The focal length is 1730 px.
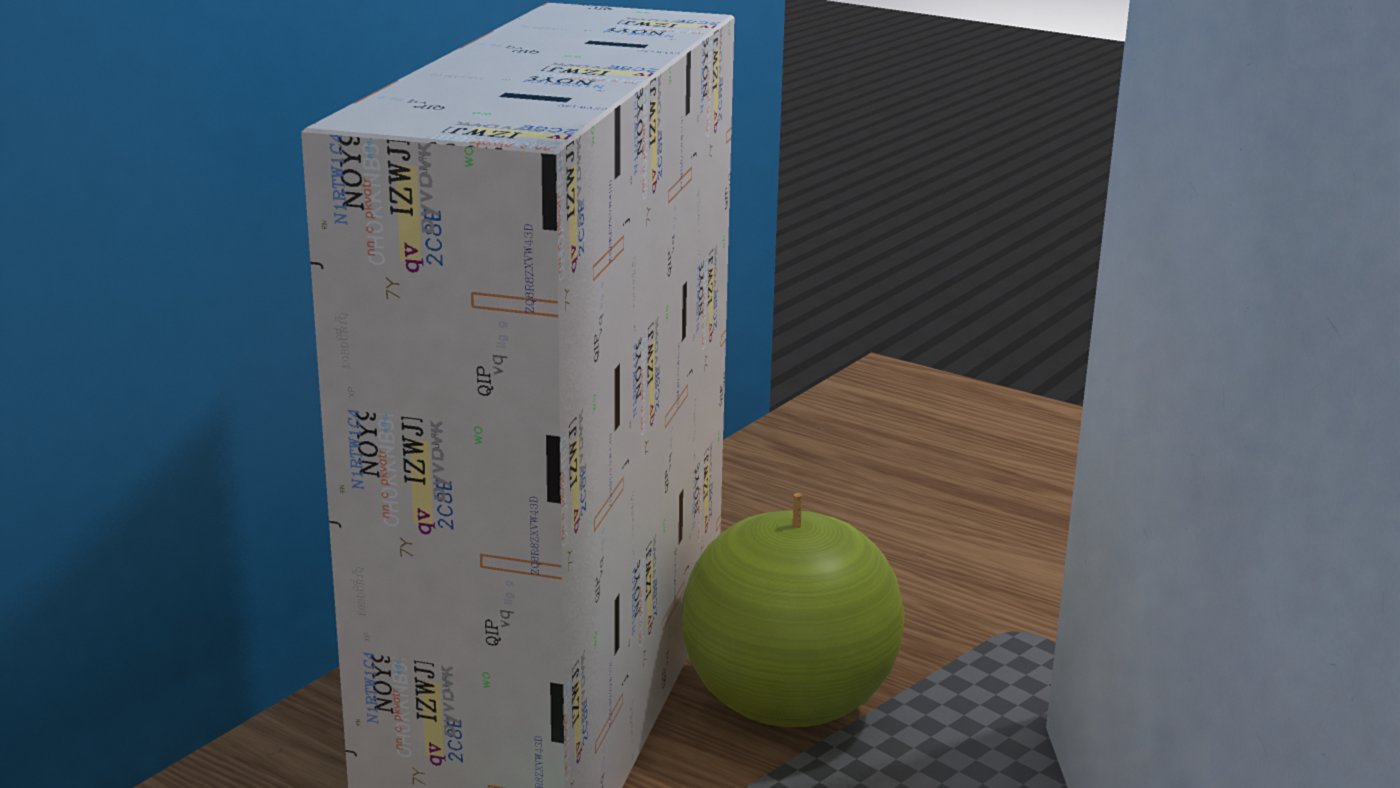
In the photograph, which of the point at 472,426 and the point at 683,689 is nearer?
the point at 472,426

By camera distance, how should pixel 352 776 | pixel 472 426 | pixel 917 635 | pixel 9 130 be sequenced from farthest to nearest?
pixel 917 635
pixel 9 130
pixel 352 776
pixel 472 426

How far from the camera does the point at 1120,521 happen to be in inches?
17.39

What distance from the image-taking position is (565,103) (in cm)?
40.7

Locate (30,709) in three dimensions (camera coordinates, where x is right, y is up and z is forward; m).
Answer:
(-0.206, -0.097, 0.532)

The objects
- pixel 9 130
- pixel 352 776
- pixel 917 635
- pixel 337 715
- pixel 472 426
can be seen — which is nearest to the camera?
pixel 472 426

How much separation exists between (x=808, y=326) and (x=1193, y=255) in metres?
2.354

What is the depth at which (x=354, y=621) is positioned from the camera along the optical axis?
42.8 centimetres

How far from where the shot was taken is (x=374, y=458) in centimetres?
40.9

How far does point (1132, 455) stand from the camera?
0.431 metres

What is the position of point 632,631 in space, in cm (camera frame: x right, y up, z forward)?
(-1.9, -6.6, 48.0)

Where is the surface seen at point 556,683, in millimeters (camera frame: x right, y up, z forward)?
(-35, -70, 420)

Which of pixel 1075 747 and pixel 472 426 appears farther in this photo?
pixel 1075 747

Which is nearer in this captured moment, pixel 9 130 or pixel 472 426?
pixel 472 426

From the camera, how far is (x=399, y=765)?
0.442 m

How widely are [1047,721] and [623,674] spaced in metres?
0.135

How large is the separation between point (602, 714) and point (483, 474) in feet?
0.296

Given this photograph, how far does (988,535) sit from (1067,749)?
0.509 ft

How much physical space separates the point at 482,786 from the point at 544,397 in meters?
0.111

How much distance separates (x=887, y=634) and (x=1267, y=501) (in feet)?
0.588

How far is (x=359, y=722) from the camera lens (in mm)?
440

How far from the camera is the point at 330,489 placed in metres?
0.415

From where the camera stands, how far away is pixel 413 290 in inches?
15.32
